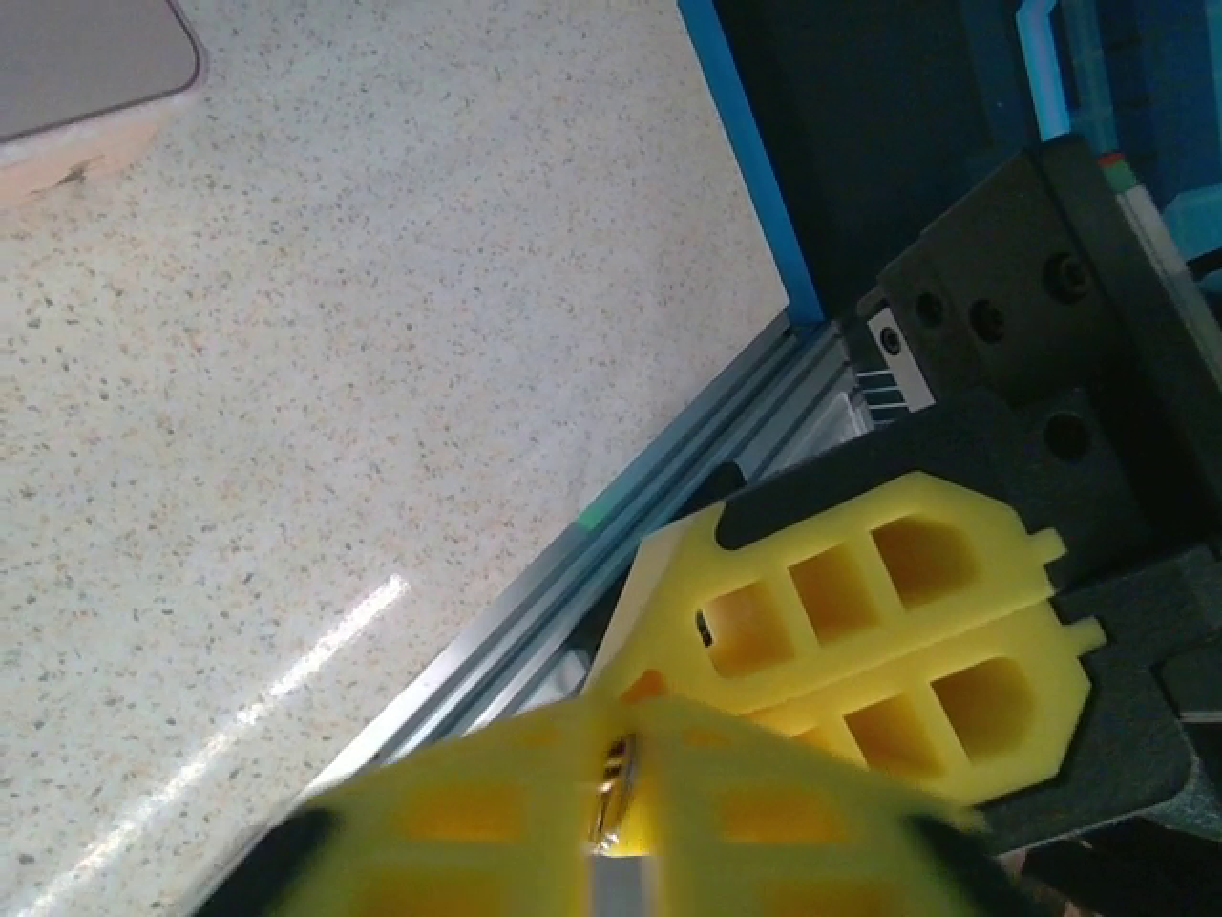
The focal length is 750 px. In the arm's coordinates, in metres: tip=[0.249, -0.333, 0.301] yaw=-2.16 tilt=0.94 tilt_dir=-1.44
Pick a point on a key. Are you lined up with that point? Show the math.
Key: at (613, 780)
Spot straight below the gripper: (621, 730)
Error right in the picture ≈ -0.001 m
Error up in the picture ≈ -0.006 m
Picture right, in the arm's axes = (cos(yaw), sin(yaw)) = (cos(-2.16), sin(-2.16)) = (-0.556, -0.831)
Picture up, in the arm's axes = (-sin(yaw), cos(yaw)) = (0.831, -0.556)
Move = error right × picture right + error up × picture up = -0.001 × (-0.556, -0.831) + (-0.006) × (0.831, -0.556) = (-0.004, 0.004) m
New position = tip + move = (0.249, -0.333) + (-0.004, 0.004) = (0.245, -0.329) m
Distance to move = √((-0.004)² + 0.004²) = 0.006 m
Lined up (within 0.02 m)? 0.006 < 0.02, so yes
